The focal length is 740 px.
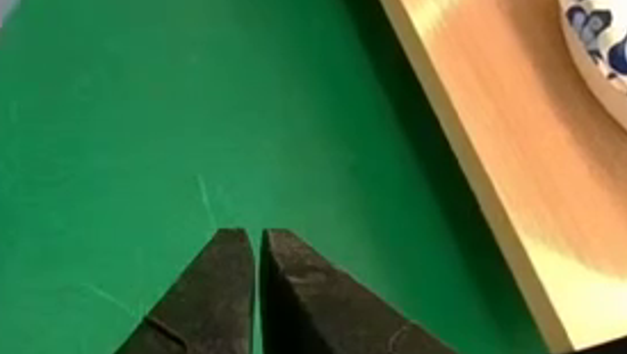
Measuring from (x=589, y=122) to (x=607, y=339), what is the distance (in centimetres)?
9.6

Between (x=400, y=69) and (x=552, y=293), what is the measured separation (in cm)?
13.1

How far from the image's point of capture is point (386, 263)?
31.4 cm

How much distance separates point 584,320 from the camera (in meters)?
0.286

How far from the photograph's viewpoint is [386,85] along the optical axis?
0.357 m

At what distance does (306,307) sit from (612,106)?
0.270 m

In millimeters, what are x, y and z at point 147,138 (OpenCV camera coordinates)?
(-68, -16, 294)

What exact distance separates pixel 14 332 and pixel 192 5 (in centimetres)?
16.7

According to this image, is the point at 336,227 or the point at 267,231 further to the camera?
the point at 336,227

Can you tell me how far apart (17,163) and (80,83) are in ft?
0.149

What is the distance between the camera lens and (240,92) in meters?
0.322

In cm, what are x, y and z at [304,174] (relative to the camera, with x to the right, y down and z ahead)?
(-0.5, -0.1, 31.7)

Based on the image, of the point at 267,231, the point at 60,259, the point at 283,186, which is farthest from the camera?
the point at 283,186

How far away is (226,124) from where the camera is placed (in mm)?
312

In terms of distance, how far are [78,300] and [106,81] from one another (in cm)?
9.4

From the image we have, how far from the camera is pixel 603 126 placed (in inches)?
13.22

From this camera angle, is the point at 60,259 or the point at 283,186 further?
the point at 283,186

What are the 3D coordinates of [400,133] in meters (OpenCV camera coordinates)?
(0.038, -0.020, 0.348)

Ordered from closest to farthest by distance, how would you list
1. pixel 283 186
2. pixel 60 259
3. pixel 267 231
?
pixel 267 231
pixel 60 259
pixel 283 186

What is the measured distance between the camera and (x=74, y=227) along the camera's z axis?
26.6cm

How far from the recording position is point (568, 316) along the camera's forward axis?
0.284 meters

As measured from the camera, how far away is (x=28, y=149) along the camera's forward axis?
271 millimetres
